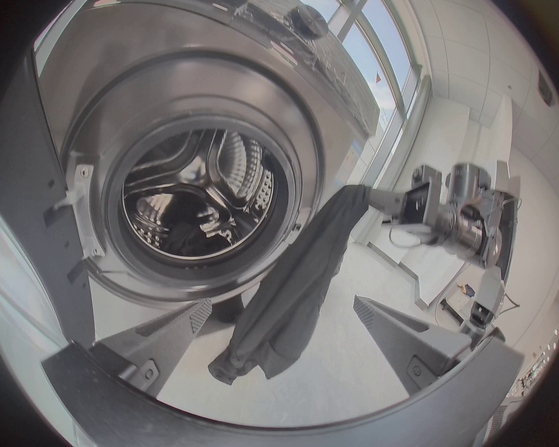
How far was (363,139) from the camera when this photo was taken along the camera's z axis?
0.994 ft

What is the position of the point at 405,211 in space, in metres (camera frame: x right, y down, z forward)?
(0.149, -0.014, 0.146)

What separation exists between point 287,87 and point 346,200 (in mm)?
170

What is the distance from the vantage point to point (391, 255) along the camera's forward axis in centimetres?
195.5

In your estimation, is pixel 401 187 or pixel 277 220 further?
pixel 401 187

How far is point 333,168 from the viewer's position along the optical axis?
11.95 inches

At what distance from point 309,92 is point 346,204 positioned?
0.561 ft

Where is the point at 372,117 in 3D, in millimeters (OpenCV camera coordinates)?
(213, -244, 269)

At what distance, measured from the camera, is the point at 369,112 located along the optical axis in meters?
0.26

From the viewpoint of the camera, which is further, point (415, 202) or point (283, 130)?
point (283, 130)

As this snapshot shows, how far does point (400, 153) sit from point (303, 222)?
2174 millimetres

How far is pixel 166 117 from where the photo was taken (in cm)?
11.5

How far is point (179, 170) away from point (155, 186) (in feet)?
0.30

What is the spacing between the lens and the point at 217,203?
519 millimetres

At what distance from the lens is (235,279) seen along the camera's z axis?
14.07 inches

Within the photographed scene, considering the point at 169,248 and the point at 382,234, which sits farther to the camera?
the point at 382,234

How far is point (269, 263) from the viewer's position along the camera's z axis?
1.292ft
